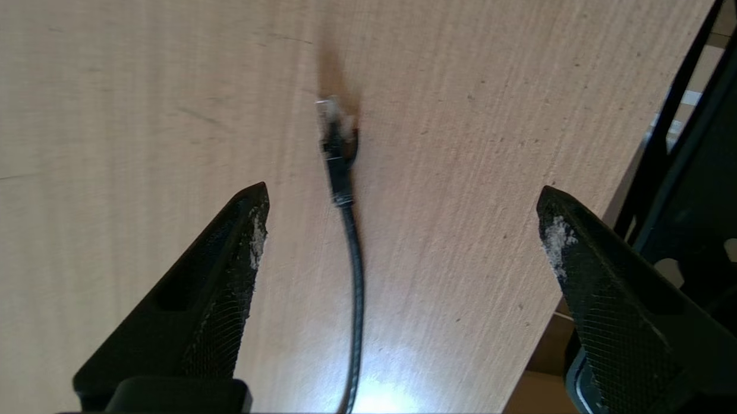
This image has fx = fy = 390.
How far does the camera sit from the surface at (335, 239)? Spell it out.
eighteen centimetres

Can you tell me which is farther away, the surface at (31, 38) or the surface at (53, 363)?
the surface at (53, 363)

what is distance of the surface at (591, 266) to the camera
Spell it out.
nine centimetres

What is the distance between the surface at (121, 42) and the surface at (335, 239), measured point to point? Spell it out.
eleven centimetres

